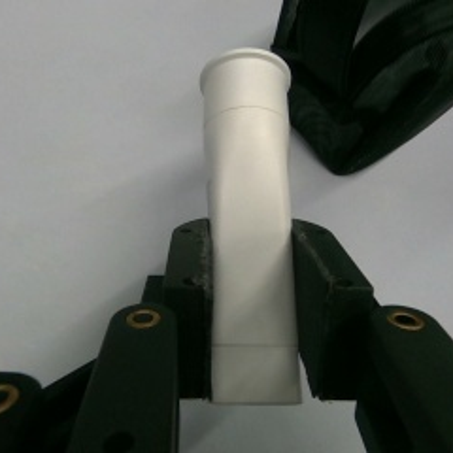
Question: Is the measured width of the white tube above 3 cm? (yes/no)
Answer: no

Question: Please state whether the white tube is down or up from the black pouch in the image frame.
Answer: down

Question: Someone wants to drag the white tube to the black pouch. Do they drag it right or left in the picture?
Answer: right

